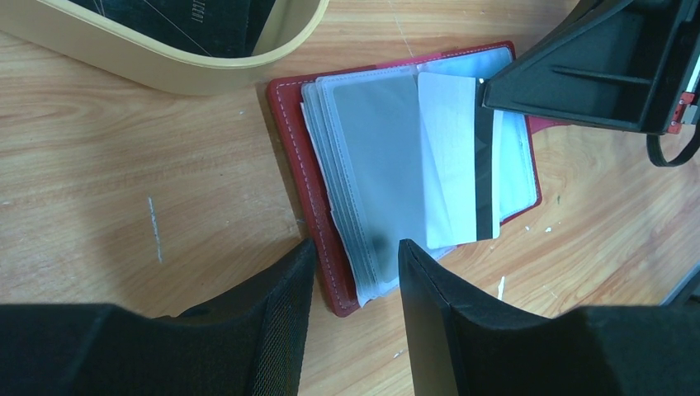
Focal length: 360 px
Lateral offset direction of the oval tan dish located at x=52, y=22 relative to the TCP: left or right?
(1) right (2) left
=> 2
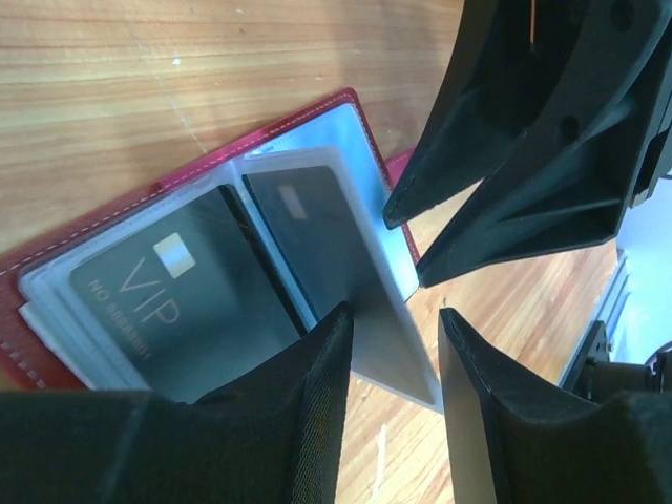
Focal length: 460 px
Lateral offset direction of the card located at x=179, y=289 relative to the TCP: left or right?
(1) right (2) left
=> 2
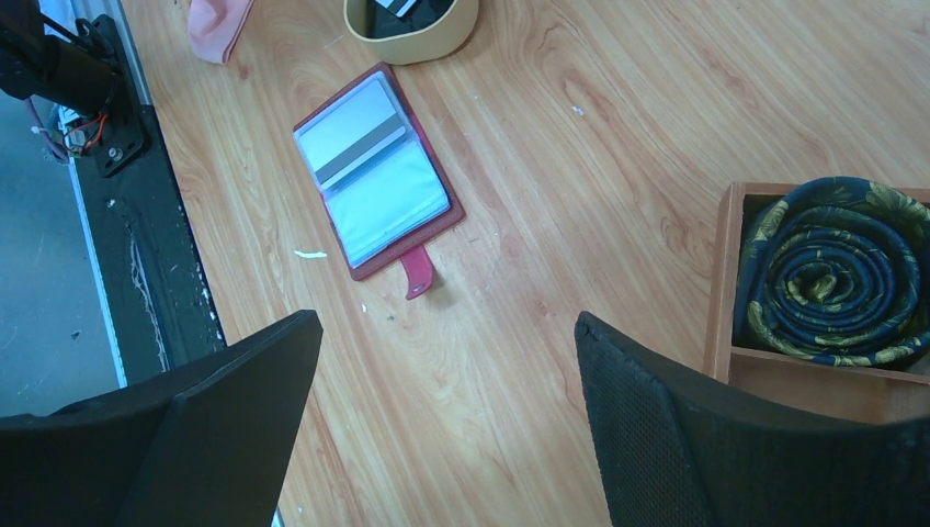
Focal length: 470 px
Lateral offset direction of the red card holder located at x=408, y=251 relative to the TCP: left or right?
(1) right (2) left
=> 2
